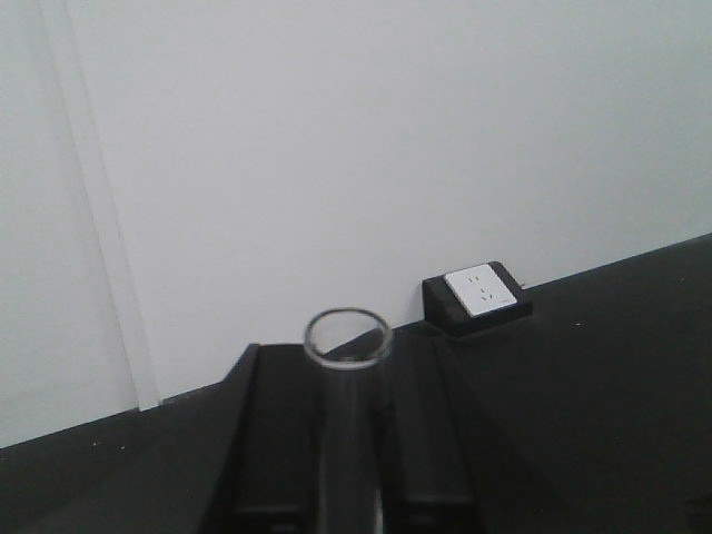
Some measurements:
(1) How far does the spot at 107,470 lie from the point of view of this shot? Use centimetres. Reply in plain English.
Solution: In this image, the depth of the spot at 107,470 is roughly 60.8 centimetres.
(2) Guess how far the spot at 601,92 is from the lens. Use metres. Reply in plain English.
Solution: From the viewpoint of this photo, the spot at 601,92 is 0.942 metres away.
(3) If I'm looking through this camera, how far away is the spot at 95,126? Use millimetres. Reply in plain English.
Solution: The spot at 95,126 is at a depth of 637 millimetres.
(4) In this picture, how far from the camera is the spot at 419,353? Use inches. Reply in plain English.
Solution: Along the camera's viewing axis, the spot at 419,353 is 4.4 inches out.
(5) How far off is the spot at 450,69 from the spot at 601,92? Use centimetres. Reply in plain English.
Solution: The actual distance between the spot at 601,92 and the spot at 450,69 is close to 30.9 centimetres.
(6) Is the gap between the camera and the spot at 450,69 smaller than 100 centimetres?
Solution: Yep
